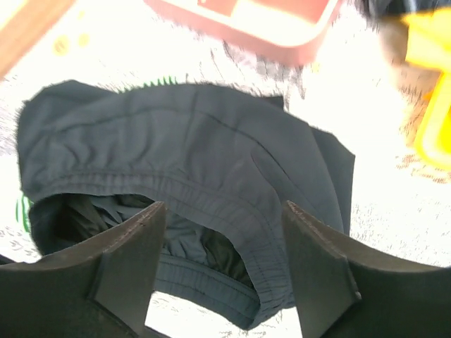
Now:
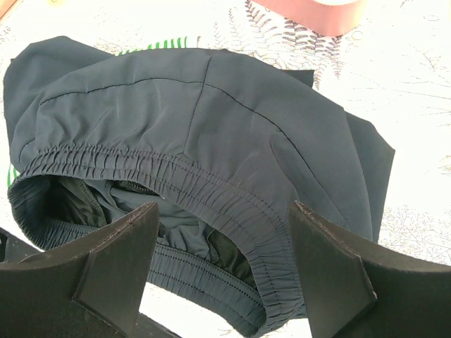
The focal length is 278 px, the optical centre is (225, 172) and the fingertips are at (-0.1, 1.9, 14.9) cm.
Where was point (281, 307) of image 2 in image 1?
[272, 293]
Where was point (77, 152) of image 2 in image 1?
[87, 174]
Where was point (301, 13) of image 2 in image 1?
[268, 51]
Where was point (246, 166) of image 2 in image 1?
[233, 176]
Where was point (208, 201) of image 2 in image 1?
[203, 207]
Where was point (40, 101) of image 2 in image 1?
[51, 133]
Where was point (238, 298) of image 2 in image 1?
[235, 297]
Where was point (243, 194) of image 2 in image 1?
[232, 199]
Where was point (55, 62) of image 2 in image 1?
[64, 101]
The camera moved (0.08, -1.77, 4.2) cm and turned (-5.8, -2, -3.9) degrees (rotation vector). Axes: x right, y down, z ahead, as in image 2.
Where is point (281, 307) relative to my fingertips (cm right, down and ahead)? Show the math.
Same point in image 1: (272, 293)
Lens distortion: small
Without the rotation = (272, 293) rotated by (5.8, 2, 3.9) degrees = (273, 265)
Disparity in y = 265 - 307 = -42 px
Pixels from centre = 265 - 172 = 93 px
Depth = (focal length · move down - pixels from centre · move ahead) / disparity = (278 · (-1.77) - 93 · 4.2) / (-42) = (-492.06 - 390.6) / (-42) = -882.66 / (-42) = 21.0 cm
Right of the camera = (x - centre x) · depth / focal length = (281 - 225) · 21.0 / 278 = 4.2 cm
Down from the camera = (y - centre y) · depth / focal length = (307 - 172) · 21.0 / 278 = 10.2 cm
From the fingertips = (right, down, depth) - fingertips = (4.2, 10.2, 21.0) - (-0.1, 1.9, 14.9) = (4.3, 8.3, 6.1) cm
Is that point where the fingertips would close? no
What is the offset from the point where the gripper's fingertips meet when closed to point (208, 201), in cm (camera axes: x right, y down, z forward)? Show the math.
Same point in image 1: (203, 207)
Lens distortion: small
Without the rotation = (203, 207) rotated by (5.8, 2, 3.9) degrees = (212, 177)
Disparity in y = 177 - 201 = -24 px
Pixels from centre = 177 - 172 = 5 px
Depth = (focal length · move down - pixels from centre · move ahead) / disparity = (278 · (-1.77) - 5 · 4.2) / (-24) = (-492.06 - 21) / (-24) = -513.06 / (-24) = 21.4 cm
Right of the camera = (x - centre x) · depth / focal length = (208 - 225) · 21.4 / 278 = -1.3 cm
Down from the camera = (y - centre y) · depth / focal length = (201 - 172) · 21.4 / 278 = 2.2 cm
From the fingertips = (right, down, depth) - fingertips = (-1.3, 2.2, 21.4) - (-0.1, 1.9, 14.9) = (-1.2, 0.3, 6.5) cm
Is that point where the fingertips would close? no
